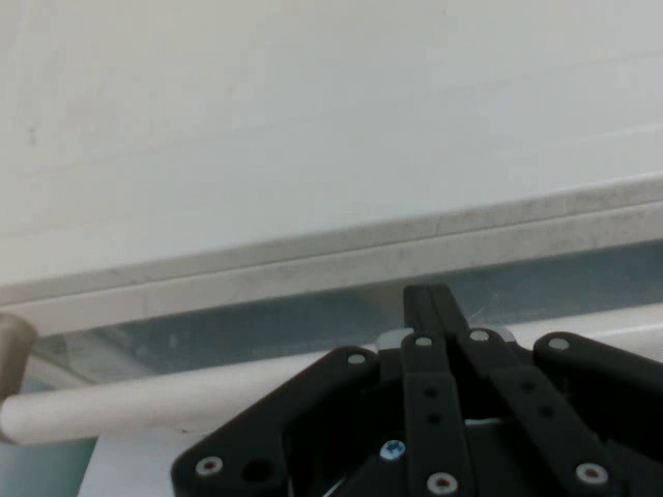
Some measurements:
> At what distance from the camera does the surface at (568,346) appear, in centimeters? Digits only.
14.4
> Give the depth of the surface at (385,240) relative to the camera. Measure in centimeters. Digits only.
23.9
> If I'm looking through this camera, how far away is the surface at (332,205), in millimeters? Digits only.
238
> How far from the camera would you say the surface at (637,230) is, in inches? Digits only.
9.5
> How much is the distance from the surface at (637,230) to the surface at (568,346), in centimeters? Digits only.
11.9
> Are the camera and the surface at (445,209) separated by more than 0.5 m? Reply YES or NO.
NO
